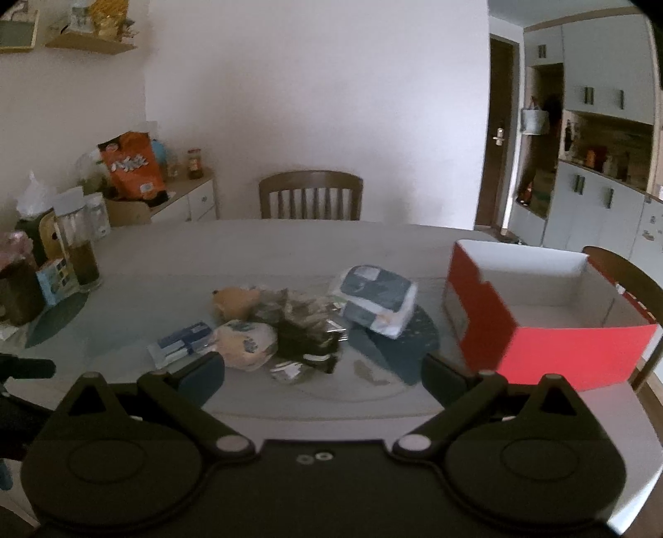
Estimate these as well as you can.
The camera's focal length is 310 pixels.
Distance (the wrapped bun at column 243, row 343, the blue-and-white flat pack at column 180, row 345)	89 millimetres.
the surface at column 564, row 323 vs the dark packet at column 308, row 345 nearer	The dark packet at column 308, row 345.
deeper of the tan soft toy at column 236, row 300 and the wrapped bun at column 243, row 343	The tan soft toy.
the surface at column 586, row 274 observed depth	385 millimetres.
